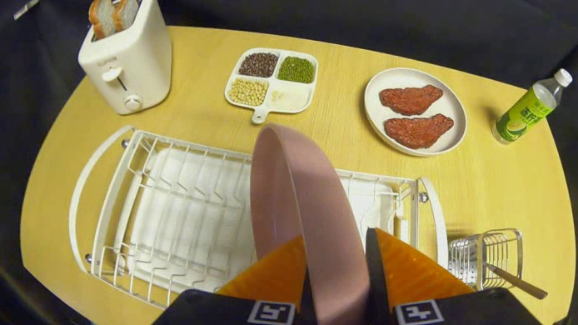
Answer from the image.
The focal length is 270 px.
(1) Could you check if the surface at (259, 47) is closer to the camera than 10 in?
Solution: No.
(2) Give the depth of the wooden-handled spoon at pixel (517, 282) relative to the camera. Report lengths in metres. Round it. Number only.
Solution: 0.21
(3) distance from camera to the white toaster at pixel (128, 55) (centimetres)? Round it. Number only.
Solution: 31
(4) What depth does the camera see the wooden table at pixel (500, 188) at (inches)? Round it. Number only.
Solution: 14
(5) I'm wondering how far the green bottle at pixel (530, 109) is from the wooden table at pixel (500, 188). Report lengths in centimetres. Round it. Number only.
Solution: 17
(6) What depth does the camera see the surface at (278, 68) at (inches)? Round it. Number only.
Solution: 18
